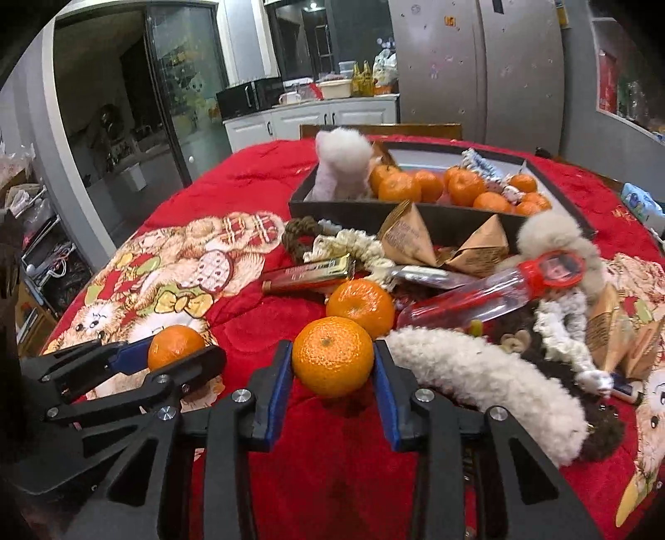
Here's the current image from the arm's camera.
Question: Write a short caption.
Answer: A robot gripper reaches over a cluttered red blanket with oranges, plush items and rope toys.

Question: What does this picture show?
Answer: Black gripper jaws are around an orange on a red, bear-patterned blanket, with a tray of oranges, plush items and a kitchen behind.

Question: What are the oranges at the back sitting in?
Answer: A dark-rimmed tray

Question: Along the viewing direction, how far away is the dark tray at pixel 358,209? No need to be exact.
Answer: 21 cm

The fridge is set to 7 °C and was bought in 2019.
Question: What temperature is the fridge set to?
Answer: 7 °C

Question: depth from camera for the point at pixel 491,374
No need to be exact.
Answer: 8 cm

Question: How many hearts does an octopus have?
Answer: An octopus has three hearts.

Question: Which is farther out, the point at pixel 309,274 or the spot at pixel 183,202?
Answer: the spot at pixel 183,202

